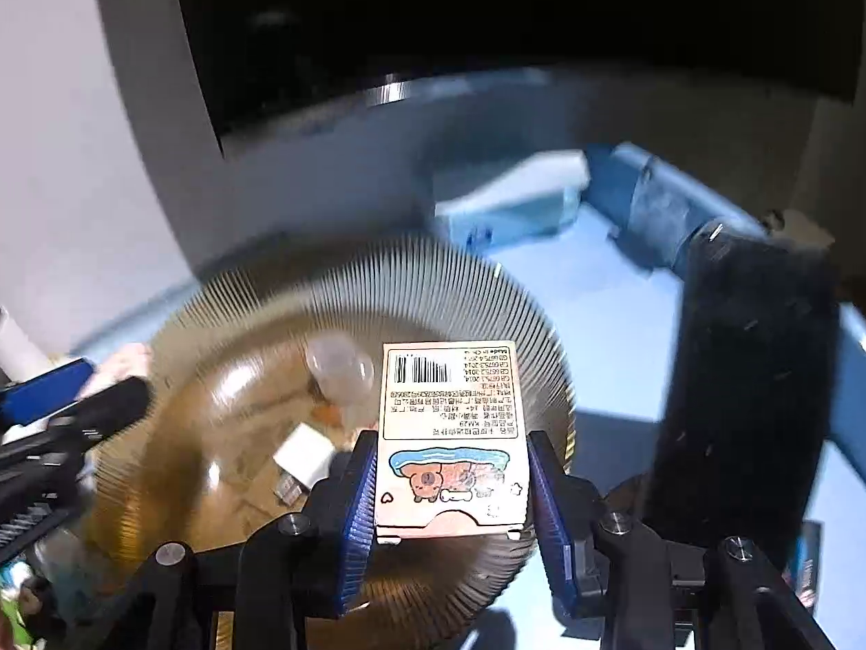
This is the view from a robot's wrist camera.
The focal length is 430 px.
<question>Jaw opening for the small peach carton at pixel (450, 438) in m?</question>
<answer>0.038 m</answer>
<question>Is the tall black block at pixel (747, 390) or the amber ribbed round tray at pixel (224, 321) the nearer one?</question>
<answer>The tall black block</answer>
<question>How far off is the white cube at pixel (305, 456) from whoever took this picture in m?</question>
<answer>0.222 m</answer>
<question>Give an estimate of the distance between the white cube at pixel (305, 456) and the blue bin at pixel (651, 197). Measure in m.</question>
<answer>0.345 m</answer>
